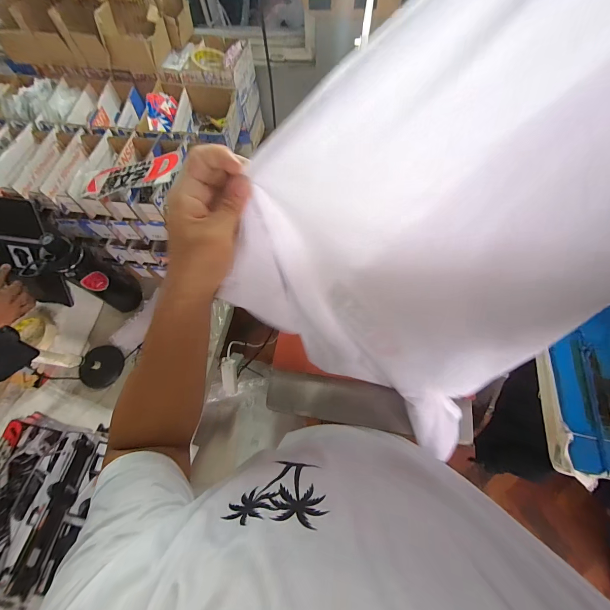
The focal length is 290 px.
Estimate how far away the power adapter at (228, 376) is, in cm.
84.5
